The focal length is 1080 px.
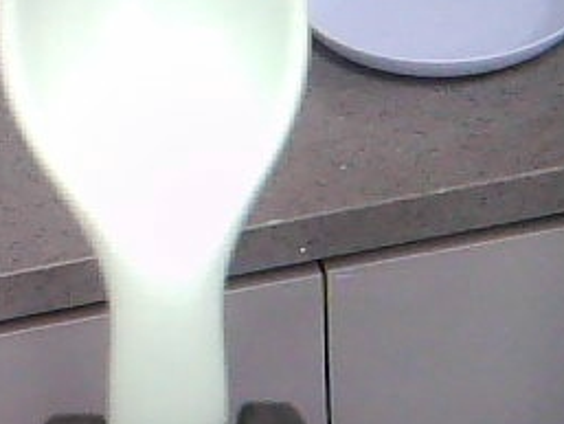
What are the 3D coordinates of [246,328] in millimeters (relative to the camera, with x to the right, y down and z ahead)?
(-25, 81, 755)

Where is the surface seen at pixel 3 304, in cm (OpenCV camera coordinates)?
(-17.9, 6.0, 68.0)

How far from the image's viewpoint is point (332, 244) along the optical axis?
714 millimetres

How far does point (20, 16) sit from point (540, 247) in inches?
26.18

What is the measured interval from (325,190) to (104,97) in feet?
1.870

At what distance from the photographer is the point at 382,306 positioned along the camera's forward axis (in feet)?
2.536

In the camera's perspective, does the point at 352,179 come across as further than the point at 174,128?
Yes

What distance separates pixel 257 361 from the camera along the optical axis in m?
0.783

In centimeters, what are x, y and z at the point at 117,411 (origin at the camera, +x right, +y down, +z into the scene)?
(-2.1, 2.5, 13.5)

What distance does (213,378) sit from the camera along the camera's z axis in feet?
0.381

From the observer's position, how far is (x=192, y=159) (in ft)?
0.451

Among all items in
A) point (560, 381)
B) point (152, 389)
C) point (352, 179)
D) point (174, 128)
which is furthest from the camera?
point (560, 381)

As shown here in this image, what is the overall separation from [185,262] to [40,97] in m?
0.031

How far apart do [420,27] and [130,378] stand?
2.439 feet

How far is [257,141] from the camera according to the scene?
0.458 feet

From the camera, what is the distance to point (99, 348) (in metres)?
0.720

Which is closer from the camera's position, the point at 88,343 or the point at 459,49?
the point at 88,343

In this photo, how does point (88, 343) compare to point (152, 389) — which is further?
point (88, 343)

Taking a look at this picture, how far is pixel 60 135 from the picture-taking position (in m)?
0.135

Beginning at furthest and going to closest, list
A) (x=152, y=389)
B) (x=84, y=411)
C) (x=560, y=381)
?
(x=560, y=381), (x=84, y=411), (x=152, y=389)

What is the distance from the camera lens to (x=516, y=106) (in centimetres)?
76.2

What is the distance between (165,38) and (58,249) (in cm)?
54.9

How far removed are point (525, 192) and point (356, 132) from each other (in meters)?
0.117
